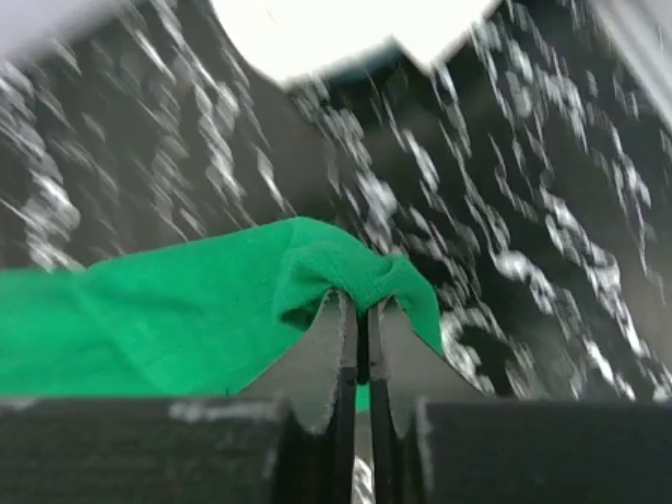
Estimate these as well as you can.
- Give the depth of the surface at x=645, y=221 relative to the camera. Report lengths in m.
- 0.486 m
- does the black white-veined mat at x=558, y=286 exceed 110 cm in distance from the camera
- Nope
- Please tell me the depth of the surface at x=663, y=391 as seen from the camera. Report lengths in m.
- 0.468 m
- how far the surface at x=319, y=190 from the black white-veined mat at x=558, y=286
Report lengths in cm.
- 23.6 cm
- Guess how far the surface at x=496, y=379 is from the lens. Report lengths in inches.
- 19.9 in
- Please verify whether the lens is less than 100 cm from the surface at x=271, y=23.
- Yep
